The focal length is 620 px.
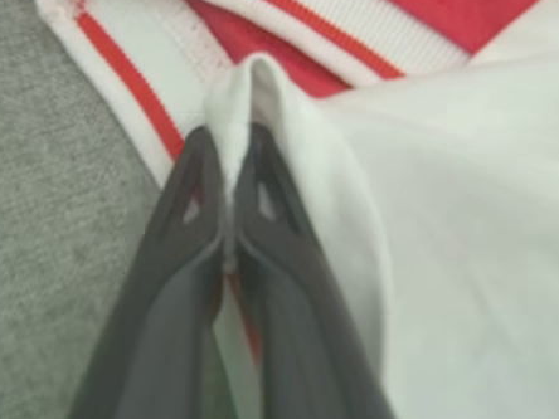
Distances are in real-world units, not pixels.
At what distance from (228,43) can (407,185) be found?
0.038 meters

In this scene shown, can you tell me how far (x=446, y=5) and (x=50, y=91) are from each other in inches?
2.82

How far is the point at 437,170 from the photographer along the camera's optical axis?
97mm

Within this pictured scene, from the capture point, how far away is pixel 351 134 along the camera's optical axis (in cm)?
9.8

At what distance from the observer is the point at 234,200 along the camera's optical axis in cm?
8.6

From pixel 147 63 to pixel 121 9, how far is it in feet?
0.038

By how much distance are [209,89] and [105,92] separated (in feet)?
0.059

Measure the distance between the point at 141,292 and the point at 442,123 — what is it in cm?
5.5

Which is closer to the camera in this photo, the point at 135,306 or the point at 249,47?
the point at 135,306

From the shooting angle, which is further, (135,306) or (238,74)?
(238,74)

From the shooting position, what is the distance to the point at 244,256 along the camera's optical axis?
0.262 ft

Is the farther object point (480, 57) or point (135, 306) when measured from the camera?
point (480, 57)

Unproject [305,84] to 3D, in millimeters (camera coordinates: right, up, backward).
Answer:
(5, 21, -104)

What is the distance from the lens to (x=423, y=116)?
0.328 feet

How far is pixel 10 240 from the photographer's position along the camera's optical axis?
0.092 m

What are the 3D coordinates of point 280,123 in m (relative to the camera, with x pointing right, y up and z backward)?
(0.000, 0.013, -0.093)

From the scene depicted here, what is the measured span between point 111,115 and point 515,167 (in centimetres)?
6.4

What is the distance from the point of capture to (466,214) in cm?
9.7

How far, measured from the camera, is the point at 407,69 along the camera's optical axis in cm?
10.6

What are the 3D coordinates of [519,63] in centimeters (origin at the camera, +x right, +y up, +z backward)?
(4.0, 2.4, -10.4)

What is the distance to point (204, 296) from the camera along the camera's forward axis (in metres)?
0.076
